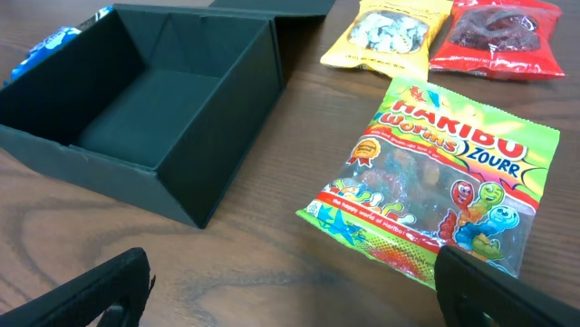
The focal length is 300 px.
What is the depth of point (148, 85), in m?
0.363
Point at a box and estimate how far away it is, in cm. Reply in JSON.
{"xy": [133, 116], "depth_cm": 33.2}
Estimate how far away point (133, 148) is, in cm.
30.1
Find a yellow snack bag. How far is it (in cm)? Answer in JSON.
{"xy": [383, 44], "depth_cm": 31.1}
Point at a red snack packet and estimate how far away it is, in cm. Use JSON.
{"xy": [496, 45], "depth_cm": 28.4}
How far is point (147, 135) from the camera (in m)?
0.309
